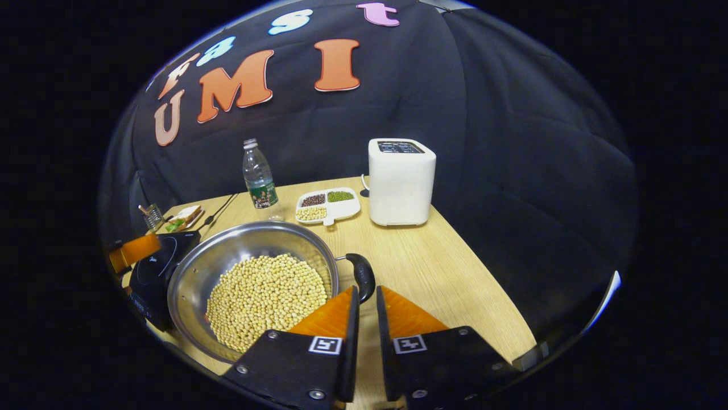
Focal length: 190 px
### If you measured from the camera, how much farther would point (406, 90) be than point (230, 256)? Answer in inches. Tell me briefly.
Measured from the camera, point (406, 90) sits behind point (230, 256) by 11.7 inches.

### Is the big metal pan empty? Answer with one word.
No

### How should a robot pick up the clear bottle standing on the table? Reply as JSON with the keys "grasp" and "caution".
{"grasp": "close the jaws around the sides of the bottle's body and keep it upright", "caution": "grip gently so the bottle isn't crushed or tipped over"}

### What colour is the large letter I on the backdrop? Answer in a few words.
Orange-red

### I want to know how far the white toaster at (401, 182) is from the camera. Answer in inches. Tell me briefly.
The white toaster at (401, 182) appears at a camera distance of 11.7 inches.

